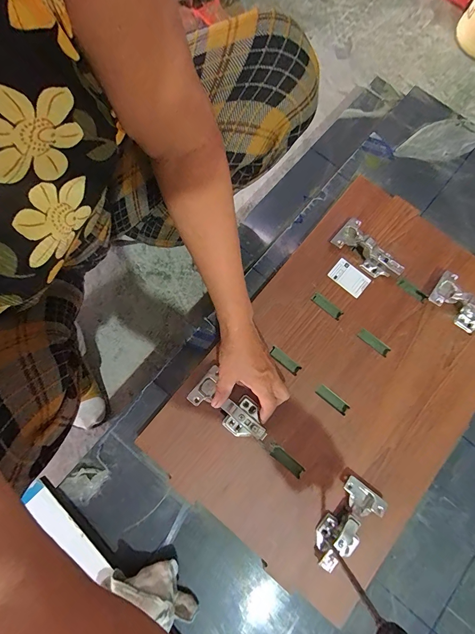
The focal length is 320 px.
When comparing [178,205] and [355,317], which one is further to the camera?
[355,317]

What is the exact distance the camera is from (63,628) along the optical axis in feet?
0.508

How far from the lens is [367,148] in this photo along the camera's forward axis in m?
0.580

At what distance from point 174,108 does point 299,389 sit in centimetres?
37.8

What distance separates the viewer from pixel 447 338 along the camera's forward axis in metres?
0.492

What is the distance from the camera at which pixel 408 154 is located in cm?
57.8

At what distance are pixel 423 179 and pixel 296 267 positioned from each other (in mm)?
289

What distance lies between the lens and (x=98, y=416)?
1.803ft

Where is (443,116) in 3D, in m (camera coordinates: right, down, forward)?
(0.377, -0.368, 0.589)

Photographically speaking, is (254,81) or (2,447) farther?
(254,81)

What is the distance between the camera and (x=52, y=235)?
256 millimetres

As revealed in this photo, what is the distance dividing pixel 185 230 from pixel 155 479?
354mm

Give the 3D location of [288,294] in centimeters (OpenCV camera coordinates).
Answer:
(8.2, -3.6, 51.5)

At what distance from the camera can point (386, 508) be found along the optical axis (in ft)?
1.398

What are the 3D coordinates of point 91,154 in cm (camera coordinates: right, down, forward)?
(-11.5, -12.8, 25.3)

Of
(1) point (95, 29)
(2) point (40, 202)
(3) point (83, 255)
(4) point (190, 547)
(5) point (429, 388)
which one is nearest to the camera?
(1) point (95, 29)

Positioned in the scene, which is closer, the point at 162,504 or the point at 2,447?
the point at 2,447

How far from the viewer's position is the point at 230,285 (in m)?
0.371

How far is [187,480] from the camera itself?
17.64 inches

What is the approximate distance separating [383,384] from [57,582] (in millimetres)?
444

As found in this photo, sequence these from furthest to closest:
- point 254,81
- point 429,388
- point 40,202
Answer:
point 429,388
point 254,81
point 40,202

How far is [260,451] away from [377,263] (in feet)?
1.108

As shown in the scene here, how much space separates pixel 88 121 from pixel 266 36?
0.182 m
